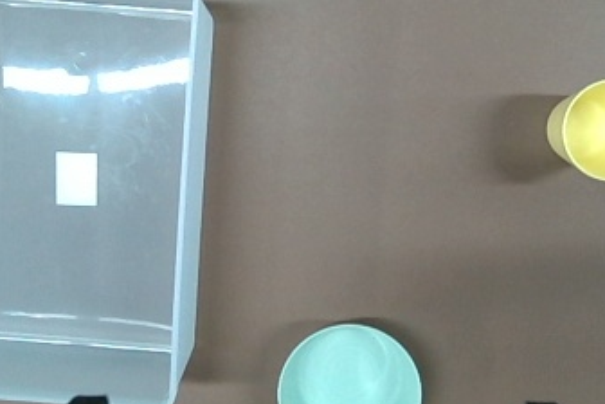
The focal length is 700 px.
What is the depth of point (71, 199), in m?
0.607
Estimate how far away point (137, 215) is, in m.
0.609
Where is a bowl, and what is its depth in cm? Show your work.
Pixel: (350, 394)
Opposite edges: (278, 394), (422, 394)
Apparent size = 422 - 278 = 144 px
Real size: about 12.4 cm
Distance = focal length * real size / apparent size = 700 * 12.4 / 144 = 60.3 cm
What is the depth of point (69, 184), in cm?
60.5
